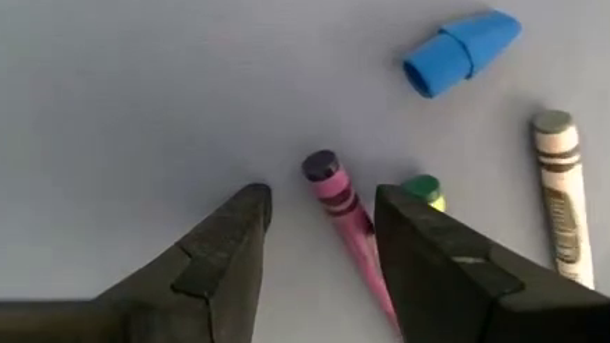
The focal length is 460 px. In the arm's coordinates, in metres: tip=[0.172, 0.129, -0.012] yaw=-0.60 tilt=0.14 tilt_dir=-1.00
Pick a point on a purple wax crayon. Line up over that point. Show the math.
Purple wax crayon: at (351, 232)
Going straight down, the gripper lands at: (317, 215)
Offset right in the image ≈ 0.008 m
Offset up in the image ≈ -0.002 m
Image right, in the arm's axes = (cos(yaw), sin(yaw)) = (cos(-0.60), sin(-0.60)) = (0.825, -0.565)
Image up, in the arm's axes = (-sin(yaw), cos(yaw)) = (0.565, 0.825)
Move = offset right × image right + offset up × image up = 0.008 × (0.825, -0.565) + (-0.002) × (0.565, 0.825) = (0.005, -0.006) m
Goal = tip + move = (0.172, 0.129) + (0.005, -0.006) = (0.177, 0.123) m
Length of the move = √(0.005² + (-0.006)²) = 0.008 m
Already lined up (within 0.02 m)? 0.008 < 0.02, so yes
